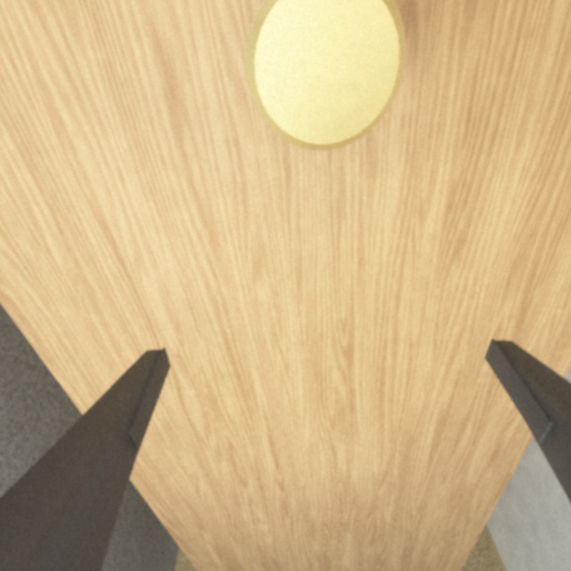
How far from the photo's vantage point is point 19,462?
1.955ft

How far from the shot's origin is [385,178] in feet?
0.979

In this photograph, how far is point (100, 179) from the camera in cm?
29.2

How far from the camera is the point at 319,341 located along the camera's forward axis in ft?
1.329

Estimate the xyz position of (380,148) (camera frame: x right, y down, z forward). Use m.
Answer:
(0.074, -0.108, 0.284)

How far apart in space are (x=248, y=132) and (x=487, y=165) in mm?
195

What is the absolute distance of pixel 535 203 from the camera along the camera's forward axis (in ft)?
1.034

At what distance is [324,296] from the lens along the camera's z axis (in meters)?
0.368

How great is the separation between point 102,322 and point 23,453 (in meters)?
0.415

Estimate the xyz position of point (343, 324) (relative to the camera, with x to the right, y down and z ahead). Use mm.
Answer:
(64, 43, 392)

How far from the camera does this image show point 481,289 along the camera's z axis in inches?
14.54

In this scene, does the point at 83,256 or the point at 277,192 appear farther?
the point at 83,256

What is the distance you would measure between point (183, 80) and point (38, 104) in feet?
0.350

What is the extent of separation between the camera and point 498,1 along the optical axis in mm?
233

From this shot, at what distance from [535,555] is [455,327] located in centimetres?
93.5

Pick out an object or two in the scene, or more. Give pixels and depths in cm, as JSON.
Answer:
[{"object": "can", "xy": [326, 55], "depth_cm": 14.4}]
